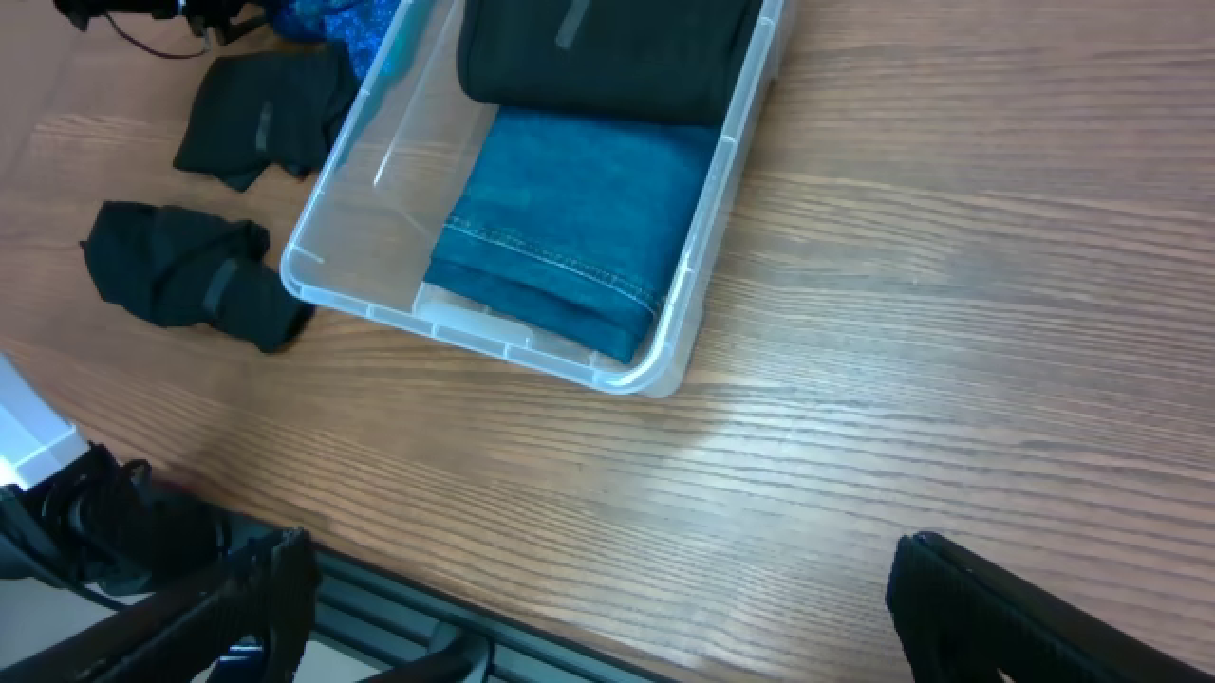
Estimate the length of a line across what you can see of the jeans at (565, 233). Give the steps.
True span ~ 15.9 cm
Opposite edges: (529, 322), (611, 120)
Apparent span = sqrt((611 - 529)**2 + (322 - 120)**2) = 218 px
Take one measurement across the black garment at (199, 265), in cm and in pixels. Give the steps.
True span ~ 10.6 cm
Opposite edges: (185, 326), (212, 217)
Apparent span = sqrt((212 - 185)**2 + (326 - 217)**2) = 112 px
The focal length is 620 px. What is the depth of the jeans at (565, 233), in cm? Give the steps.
Distance = focal length * true span / apparent span = 620 * 15.9 / 218 = 45.2 cm
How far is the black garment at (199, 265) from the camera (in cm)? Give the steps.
Distance = focal length * true span / apparent span = 620 * 10.6 / 112 = 58.7 cm
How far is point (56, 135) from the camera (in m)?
0.775
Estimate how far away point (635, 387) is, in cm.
32.6
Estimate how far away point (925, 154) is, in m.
0.444
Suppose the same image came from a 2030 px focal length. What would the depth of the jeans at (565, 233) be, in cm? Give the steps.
Distance = focal length * true span / apparent span = 2030 * 15.9 / 218 = 148.1 cm
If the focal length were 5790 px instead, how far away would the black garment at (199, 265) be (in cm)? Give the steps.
Distance = focal length * true span / apparent span = 5790 * 10.6 / 112 = 548.0 cm
